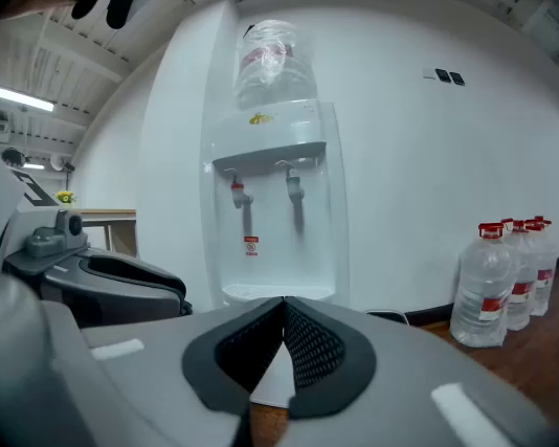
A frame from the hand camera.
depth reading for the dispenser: 32.3 centimetres.
